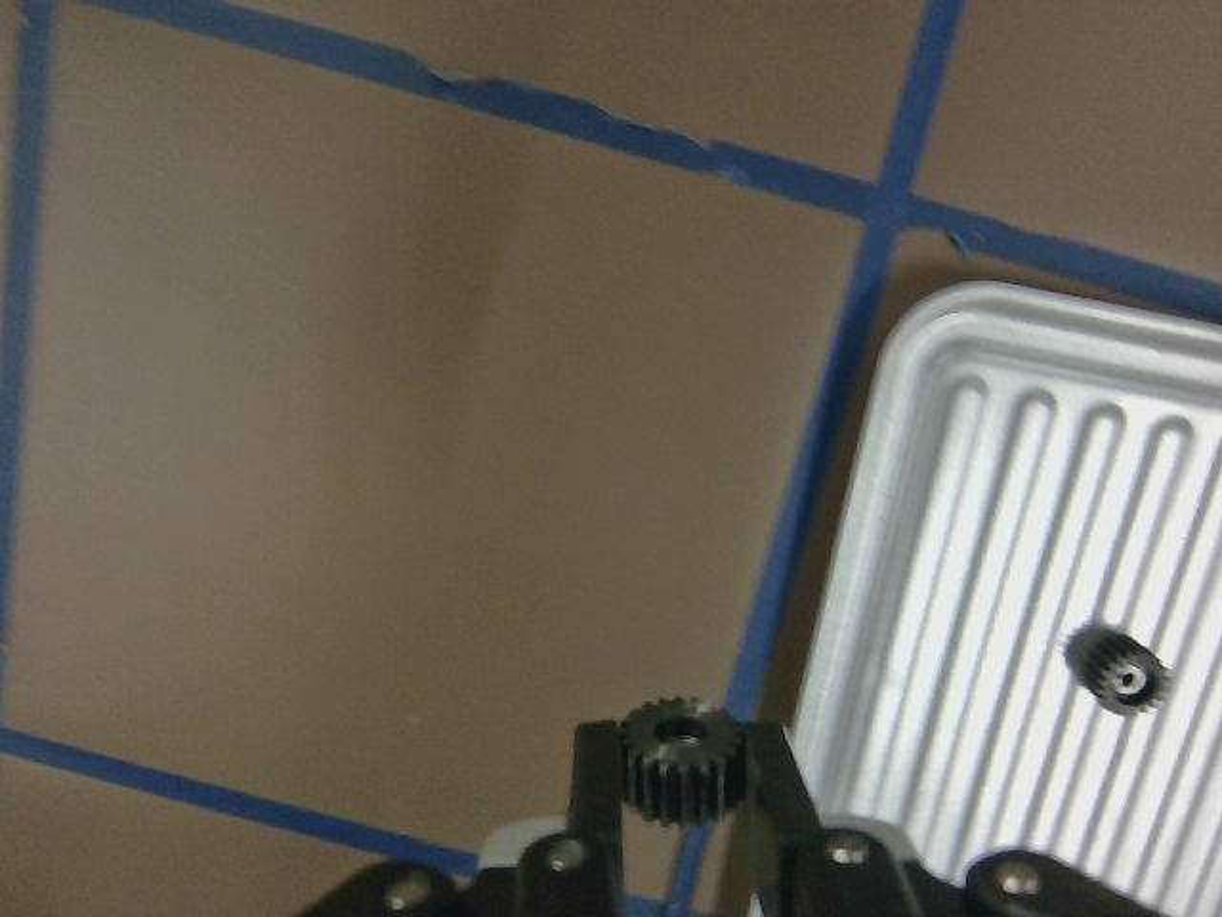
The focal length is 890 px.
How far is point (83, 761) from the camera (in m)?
0.301
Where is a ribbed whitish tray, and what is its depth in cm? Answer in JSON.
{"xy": [1037, 495], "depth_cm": 26.0}
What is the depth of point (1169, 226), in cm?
24.3
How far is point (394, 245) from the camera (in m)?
0.254
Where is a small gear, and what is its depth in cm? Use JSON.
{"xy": [684, 778], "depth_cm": 13.8}
